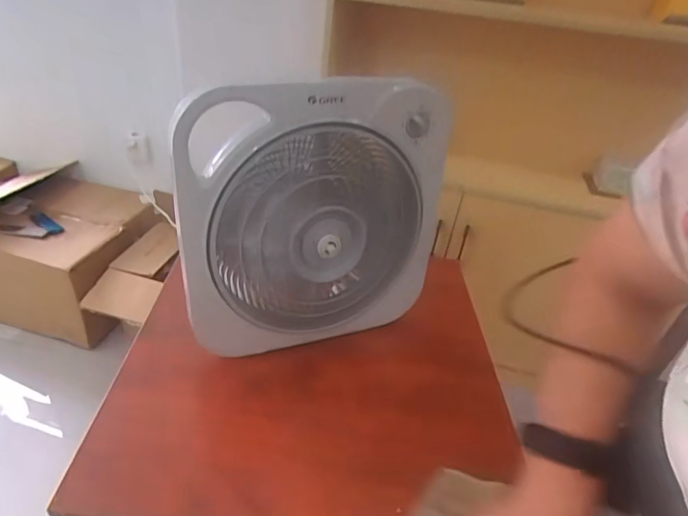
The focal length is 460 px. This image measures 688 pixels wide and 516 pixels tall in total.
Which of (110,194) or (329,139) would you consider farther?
(110,194)

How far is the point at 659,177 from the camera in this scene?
296 millimetres

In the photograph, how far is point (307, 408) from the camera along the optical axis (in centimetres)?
56.7

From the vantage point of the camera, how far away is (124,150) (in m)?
1.62

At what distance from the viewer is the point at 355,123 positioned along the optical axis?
1.683ft

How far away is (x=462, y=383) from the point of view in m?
0.63

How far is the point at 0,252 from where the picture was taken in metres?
1.25

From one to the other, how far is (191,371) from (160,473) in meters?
0.14

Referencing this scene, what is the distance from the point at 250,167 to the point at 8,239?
1205mm

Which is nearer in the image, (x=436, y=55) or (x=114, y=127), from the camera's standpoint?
(x=436, y=55)

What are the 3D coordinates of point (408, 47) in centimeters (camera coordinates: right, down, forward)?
(15.4, -51.1, 113.3)

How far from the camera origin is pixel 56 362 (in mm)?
1461

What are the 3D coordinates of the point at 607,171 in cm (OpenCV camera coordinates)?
(67.8, -22.4, 123.0)

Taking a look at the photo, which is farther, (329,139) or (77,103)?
(77,103)

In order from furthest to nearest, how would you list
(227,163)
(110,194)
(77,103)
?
(110,194)
(77,103)
(227,163)

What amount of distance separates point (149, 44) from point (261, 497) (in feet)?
3.45

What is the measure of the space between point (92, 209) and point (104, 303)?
0.41 m

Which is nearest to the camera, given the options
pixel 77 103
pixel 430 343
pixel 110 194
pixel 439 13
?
pixel 430 343

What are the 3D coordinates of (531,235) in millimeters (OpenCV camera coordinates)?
(562, -68, 1418)

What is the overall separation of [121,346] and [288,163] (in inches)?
49.45

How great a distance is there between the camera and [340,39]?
1.05 meters

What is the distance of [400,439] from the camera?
0.55 meters

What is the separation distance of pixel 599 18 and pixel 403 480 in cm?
123.7
